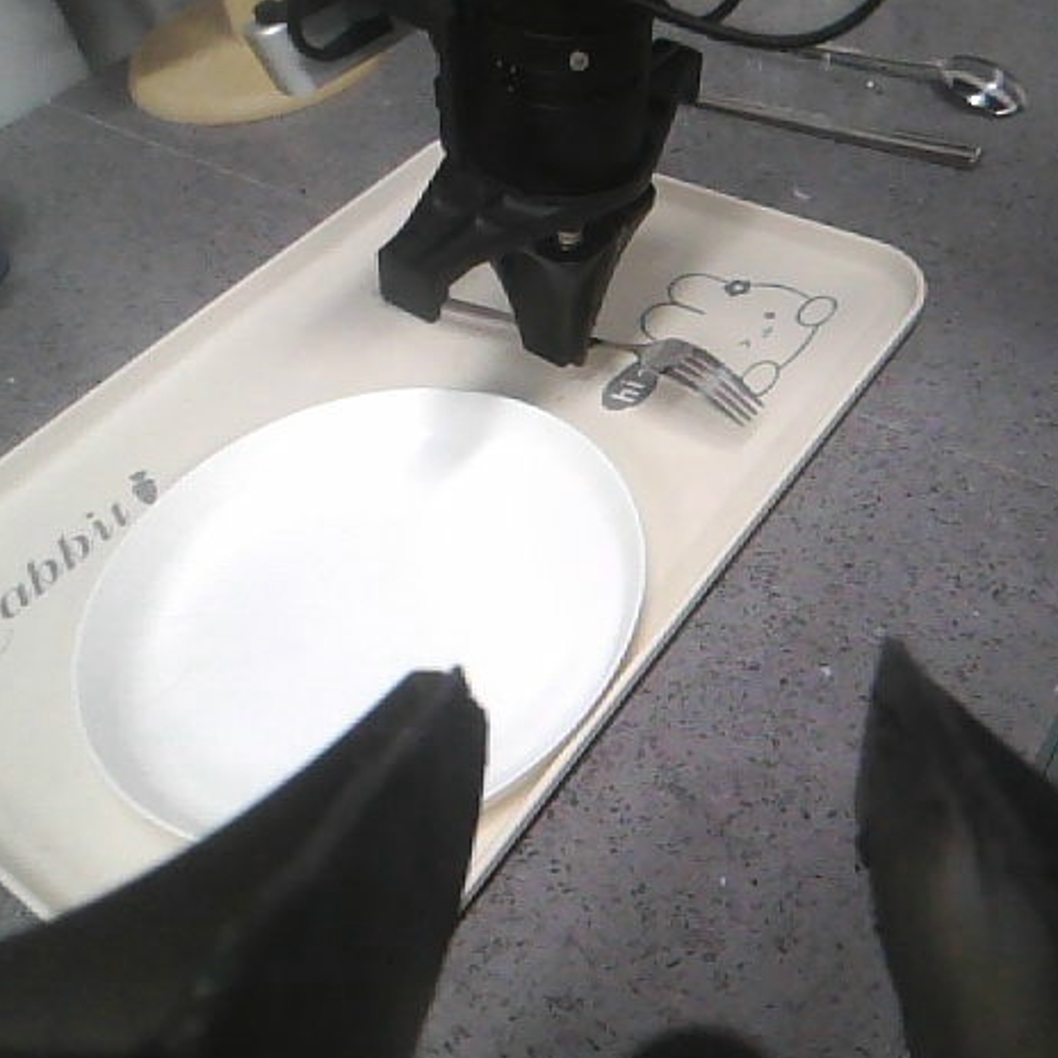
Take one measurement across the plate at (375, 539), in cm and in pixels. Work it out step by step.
Real span ~ 18.1 cm
Edge pixels: (78, 639), (644, 571)
Span in pixels = sqrt((644 - 78)**2 + (639 - 571)**2) = 570 px
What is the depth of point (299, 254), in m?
0.51
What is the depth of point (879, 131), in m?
0.55
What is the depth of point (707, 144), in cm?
55.9
